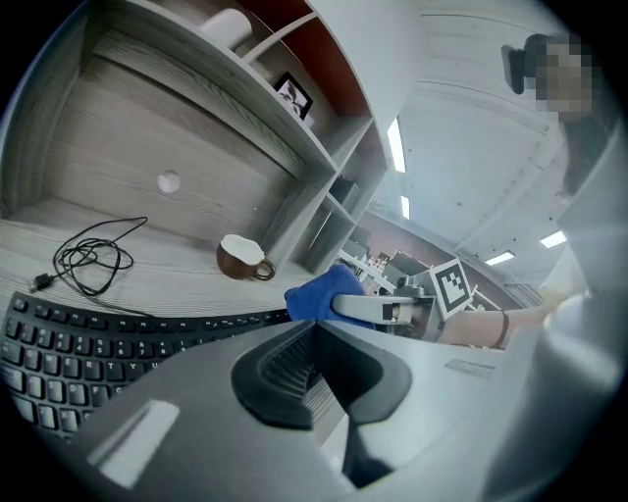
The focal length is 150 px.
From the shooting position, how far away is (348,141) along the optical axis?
361mm

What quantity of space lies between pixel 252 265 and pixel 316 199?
0.757 feet

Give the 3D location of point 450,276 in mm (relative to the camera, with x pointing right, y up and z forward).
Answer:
(176, -36, 148)

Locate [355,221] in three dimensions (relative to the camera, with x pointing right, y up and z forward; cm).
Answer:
(17.0, 11.5, 58.1)

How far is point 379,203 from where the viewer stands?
4.923 metres

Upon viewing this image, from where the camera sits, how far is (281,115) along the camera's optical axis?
22.1cm

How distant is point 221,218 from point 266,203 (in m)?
0.138

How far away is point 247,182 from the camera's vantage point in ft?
1.167

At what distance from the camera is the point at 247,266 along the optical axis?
285 mm

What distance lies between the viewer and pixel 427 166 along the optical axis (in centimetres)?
211.8

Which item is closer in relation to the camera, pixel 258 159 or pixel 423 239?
pixel 258 159

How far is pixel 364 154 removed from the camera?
0.532m

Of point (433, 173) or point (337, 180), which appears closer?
point (337, 180)

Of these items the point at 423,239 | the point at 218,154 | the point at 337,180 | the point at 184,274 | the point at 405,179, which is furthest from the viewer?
the point at 423,239

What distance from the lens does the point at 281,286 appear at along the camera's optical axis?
0.384 metres

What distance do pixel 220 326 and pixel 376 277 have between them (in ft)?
7.579

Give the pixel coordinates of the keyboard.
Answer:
[68, 344]

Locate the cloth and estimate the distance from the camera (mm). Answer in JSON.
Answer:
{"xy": [325, 292], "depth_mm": 195}

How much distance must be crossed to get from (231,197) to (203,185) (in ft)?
0.249
